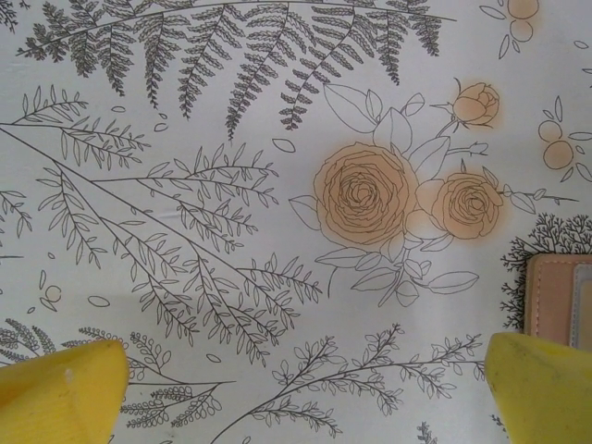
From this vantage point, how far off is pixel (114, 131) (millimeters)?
It's 134 mm away.
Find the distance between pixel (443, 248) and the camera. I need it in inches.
Roughly 5.5 in from the viewpoint.
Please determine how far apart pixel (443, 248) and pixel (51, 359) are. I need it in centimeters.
Roughly 12.9 cm in a straight line.
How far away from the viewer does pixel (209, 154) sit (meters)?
That's 0.136 m.
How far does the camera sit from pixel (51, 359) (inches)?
Approximately 3.2 in.
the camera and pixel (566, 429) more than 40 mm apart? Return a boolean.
true
